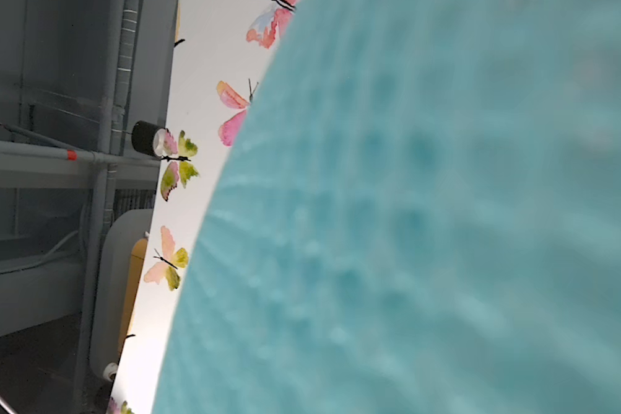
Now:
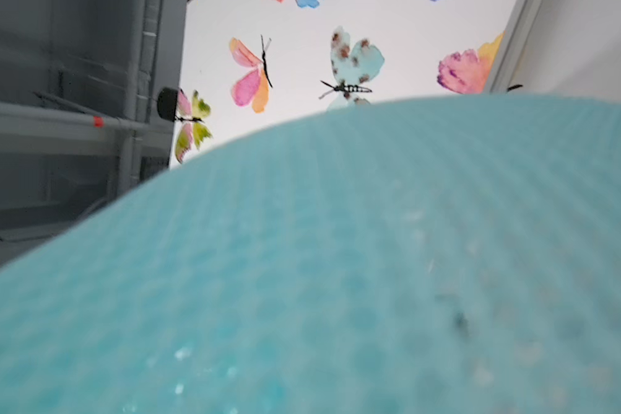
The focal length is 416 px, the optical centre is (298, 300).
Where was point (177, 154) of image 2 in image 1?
[163, 192]
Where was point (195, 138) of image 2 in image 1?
[182, 177]
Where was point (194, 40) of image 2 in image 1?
[181, 82]
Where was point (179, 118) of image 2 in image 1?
[165, 156]
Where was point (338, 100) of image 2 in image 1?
hidden
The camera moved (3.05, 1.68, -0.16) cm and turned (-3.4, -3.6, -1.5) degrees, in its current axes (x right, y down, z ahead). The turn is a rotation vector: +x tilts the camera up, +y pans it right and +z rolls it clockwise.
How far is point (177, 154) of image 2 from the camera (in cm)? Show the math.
Same point in image 1: (163, 192)
Lens distortion: small, but non-square pixels can throw off triangulation
Depth by eye ~ 83.5 cm
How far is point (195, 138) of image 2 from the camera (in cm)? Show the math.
Same point in image 1: (182, 177)
Lens distortion: small, but non-square pixels can throw off triangulation
Depth by eye ~ 80.6 cm
